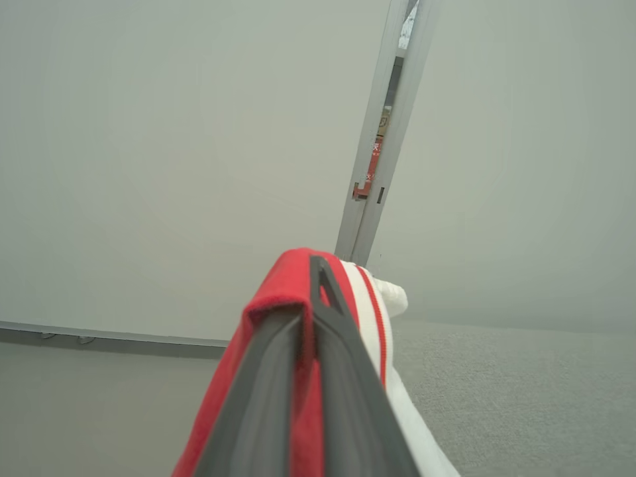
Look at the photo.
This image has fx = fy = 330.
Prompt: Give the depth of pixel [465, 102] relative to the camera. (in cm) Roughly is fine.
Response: 64 cm.

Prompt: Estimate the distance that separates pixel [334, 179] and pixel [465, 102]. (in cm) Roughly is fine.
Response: 29 cm.

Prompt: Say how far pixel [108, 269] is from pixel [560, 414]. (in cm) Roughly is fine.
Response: 77 cm.

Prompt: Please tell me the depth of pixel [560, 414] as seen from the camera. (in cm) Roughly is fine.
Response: 36 cm.

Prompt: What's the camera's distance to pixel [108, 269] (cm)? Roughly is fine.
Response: 65 cm.

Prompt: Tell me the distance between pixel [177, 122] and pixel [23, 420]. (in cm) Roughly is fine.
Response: 63 cm.

